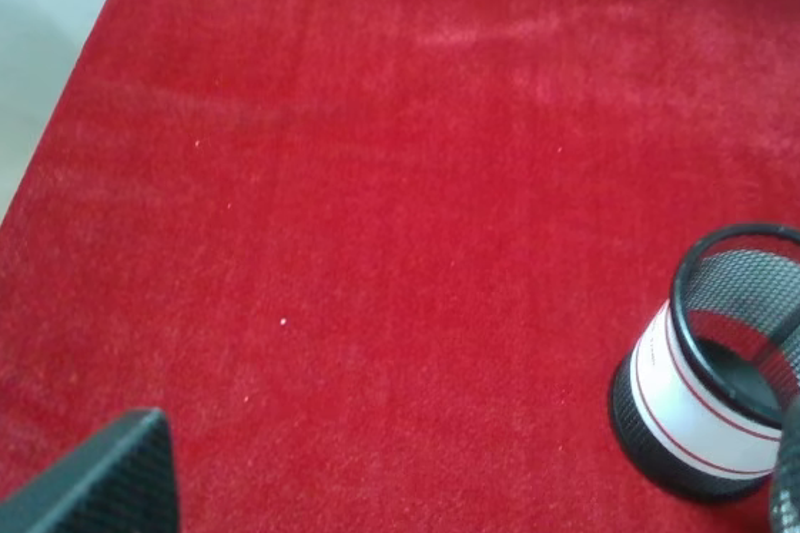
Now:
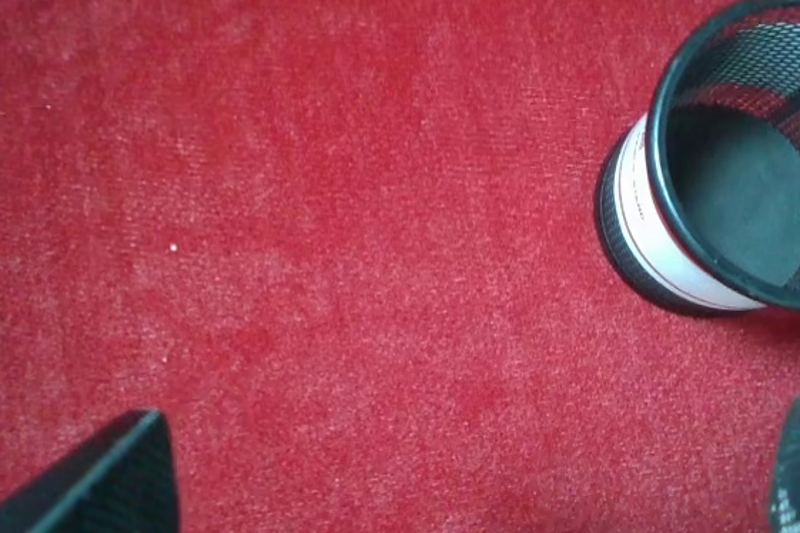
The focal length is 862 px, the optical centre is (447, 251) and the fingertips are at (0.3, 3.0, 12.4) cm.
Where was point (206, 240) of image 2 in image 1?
[308, 324]
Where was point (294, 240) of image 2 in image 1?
[374, 344]
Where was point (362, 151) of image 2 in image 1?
[443, 299]
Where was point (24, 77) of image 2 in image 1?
[219, 184]
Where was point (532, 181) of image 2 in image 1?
[565, 357]
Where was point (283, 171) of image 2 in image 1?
[380, 295]
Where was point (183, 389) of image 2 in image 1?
[251, 427]
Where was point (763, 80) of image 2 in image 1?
[752, 316]
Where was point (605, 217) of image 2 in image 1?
[618, 391]
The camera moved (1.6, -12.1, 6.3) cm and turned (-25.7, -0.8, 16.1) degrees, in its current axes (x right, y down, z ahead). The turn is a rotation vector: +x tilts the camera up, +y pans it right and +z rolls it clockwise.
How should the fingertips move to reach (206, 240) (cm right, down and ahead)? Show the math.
Same point in image 1: (308, 324)
Lens distortion: small
Without the rotation = (308, 324) rotated by (25.7, 0.8, -16.1) degrees = (283, -34)
Disparity in y = -34 - 240 = -274 px
Pixels from centre = -34 - 251 = -285 px
Depth = (focal length * move down - pixels from centre * move ahead) / disparity = (862 * (-12.1) - (-285) * 6.3) / (-274) = (-10430.2 - (-1795.5)) / (-274) = -8634.7 / (-274) = 31.5 cm
Right of the camera = (x - centre x) * depth / focal length = (206 - 447) * 31.5 / 862 = -8.8 cm
Down from the camera = (y - centre y) * depth / focal length = (240 - 251) * 31.5 / 862 = -0.4 cm
Offset = (right, down, depth) - fingertips = (-8.8, -0.4, 31.5) - (0.3, 3.0, 12.4) = (-9.1, -3.4, 19.1) cm
Between the fingers? no
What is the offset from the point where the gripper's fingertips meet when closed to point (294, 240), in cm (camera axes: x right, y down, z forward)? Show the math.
Same point in image 1: (374, 344)
Lens distortion: small
Without the rotation = (374, 344) rotated by (25.7, 0.8, -16.1) degrees = (356, -33)
Disparity in y = -33 - 240 = -273 px
Pixels from centre = -33 - 251 = -284 px
Depth = (focal length * move down - pixels from centre * move ahead) / disparity = (862 * (-12.1) - (-284) * 6.3) / (-273) = (-10430.2 - (-1789.2)) / (-273) = -8641 / (-273) = 31.7 cm
Right of the camera = (x - centre x) * depth / focal length = (294 - 447) * 31.7 / 862 = -5.6 cm
Down from the camera = (y - centre y) * depth / focal length = (240 - 251) * 31.7 / 862 = -0.4 cm
Offset = (right, down, depth) - fingertips = (-5.6, -0.4, 31.7) - (0.3, 3.0, 12.4) = (-5.9, -3.4, 19.3) cm
Between the fingers? no
